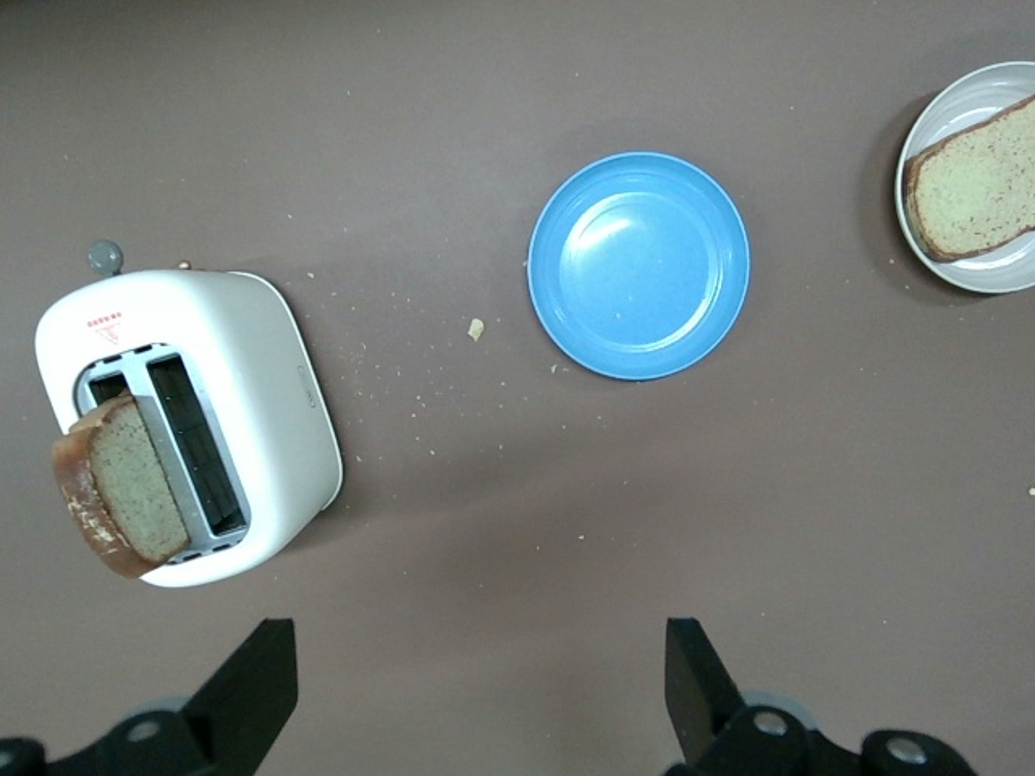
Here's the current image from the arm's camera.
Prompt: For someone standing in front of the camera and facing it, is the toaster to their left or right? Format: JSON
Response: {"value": "right"}

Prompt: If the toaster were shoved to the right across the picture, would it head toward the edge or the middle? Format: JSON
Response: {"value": "the middle"}

